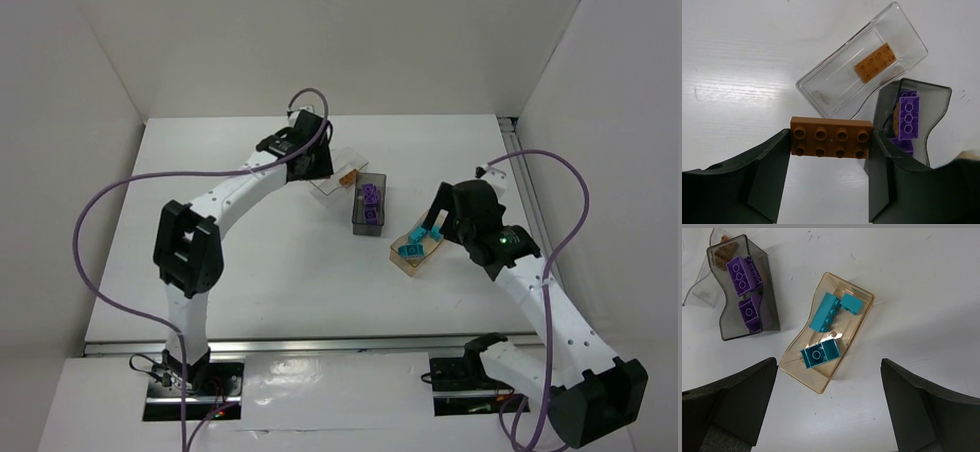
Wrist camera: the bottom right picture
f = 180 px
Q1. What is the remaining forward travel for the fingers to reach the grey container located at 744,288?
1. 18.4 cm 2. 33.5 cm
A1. 1

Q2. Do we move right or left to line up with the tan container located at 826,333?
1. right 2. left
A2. 2

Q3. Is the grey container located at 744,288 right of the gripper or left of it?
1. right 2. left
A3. 2

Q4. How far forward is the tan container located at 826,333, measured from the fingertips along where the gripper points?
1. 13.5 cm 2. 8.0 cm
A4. 1

